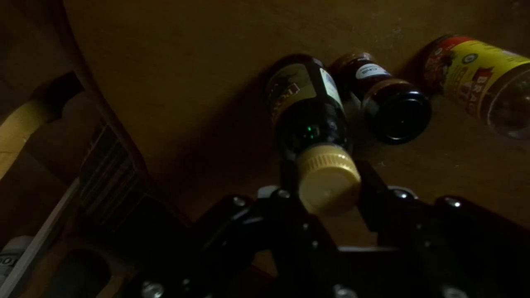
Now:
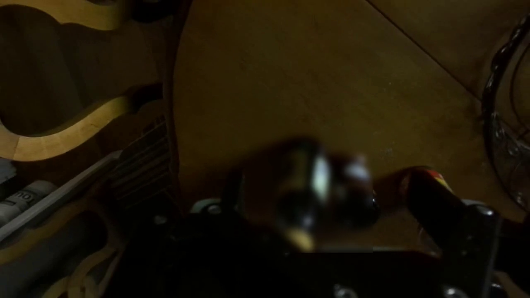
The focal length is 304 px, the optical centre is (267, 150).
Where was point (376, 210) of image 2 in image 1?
[425, 105]
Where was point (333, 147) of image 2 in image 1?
[325, 58]
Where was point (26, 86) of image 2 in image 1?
out of view
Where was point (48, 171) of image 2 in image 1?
[18, 225]
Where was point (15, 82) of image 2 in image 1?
out of view
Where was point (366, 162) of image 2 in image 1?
[373, 58]
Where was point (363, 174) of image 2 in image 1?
[382, 70]
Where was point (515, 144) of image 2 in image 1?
out of view
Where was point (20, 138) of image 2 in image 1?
out of view
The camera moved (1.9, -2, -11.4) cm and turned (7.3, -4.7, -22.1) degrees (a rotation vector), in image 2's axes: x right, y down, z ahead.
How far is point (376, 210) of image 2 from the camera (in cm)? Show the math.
In image 1: (425, 105)
Lens distortion: small
Without the rotation = (425, 105) rotated by (-7.3, 4.7, 22.1) degrees = (456, 213)
Parallax in x = 456 - 376 = 80 px
Pixels from centre = 456 - 267 = 189 px
Depth = (focal length * move right - pixels from centre * move ahead) / parallax = (304 * 1.9 - 189 * (-11.4)) / 80 = (577.6 - (-2154.6)) / 80 = 2732.2 / 80 = 34.2 cm
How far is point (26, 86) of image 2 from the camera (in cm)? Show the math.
In image 1: out of view, so can't triangulate
Depth: about 141.3 cm
